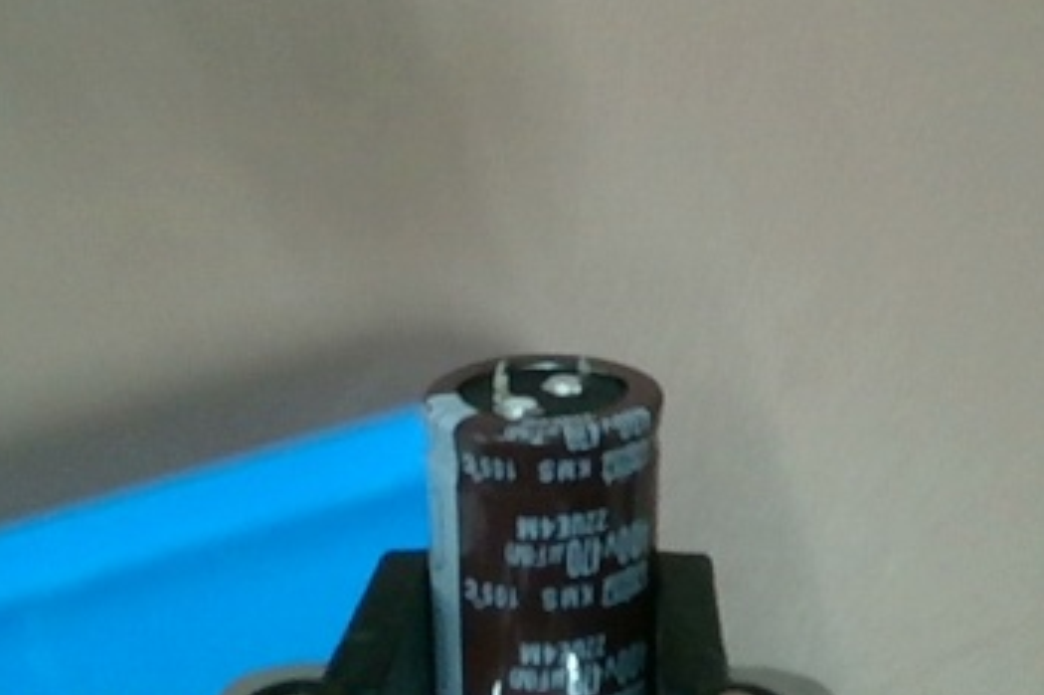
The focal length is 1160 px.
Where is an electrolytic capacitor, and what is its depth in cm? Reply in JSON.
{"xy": [541, 553], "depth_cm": 14.0}
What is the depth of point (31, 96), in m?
0.248
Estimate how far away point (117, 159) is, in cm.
25.2
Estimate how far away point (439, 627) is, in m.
0.149
